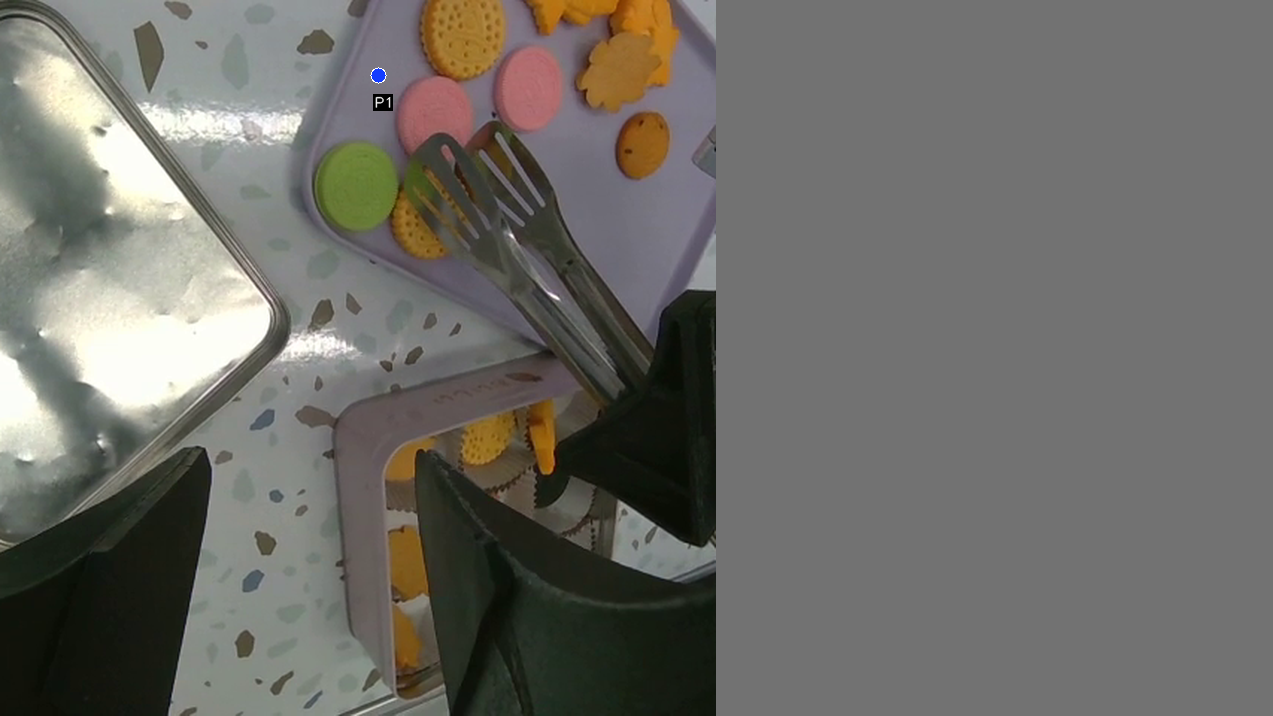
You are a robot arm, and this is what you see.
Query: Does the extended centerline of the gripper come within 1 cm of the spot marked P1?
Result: nope
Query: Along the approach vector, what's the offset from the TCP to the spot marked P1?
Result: about 22.1 cm
